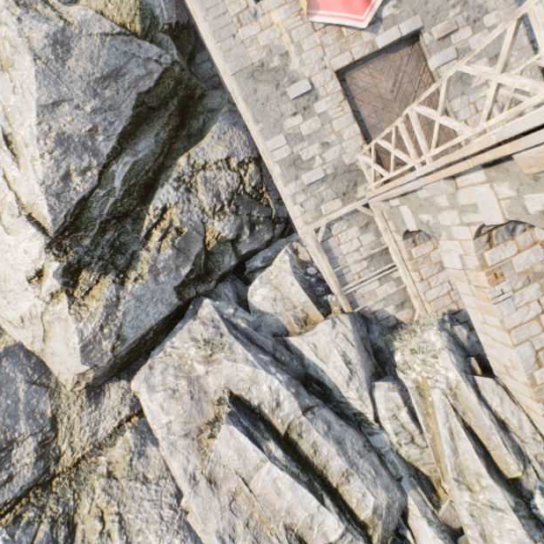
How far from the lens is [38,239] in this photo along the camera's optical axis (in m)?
8.37

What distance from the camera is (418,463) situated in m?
7.64

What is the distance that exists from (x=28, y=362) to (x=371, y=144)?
13.6 metres

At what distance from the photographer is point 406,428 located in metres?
7.88

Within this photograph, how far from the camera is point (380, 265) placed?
963cm

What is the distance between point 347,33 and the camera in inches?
348

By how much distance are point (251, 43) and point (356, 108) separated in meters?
3.91

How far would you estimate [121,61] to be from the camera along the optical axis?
9.53 metres

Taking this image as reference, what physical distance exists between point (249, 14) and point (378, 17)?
4.06 metres

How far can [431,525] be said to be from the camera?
688cm

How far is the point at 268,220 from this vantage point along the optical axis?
10892 mm

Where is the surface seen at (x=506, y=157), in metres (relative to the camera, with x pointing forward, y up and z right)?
(4.34, 1.77, 3.61)

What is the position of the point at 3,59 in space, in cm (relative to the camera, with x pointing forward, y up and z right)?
(966, 736, -931)

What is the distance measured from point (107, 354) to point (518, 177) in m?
10.6

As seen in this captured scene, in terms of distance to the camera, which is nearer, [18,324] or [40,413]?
[40,413]

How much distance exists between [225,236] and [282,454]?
701 centimetres

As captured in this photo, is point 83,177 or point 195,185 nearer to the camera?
point 83,177

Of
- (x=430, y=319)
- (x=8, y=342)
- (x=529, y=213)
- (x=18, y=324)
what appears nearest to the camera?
(x=529, y=213)

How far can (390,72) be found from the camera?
30.1ft

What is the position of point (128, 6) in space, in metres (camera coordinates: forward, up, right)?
(10.49, 9.97, -5.41)

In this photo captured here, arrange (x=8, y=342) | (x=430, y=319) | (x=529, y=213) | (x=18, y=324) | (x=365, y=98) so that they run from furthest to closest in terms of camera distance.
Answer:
(x=8, y=342)
(x=18, y=324)
(x=365, y=98)
(x=430, y=319)
(x=529, y=213)

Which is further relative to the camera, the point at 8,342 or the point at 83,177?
the point at 8,342

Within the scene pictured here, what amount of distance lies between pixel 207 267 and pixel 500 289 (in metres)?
8.56
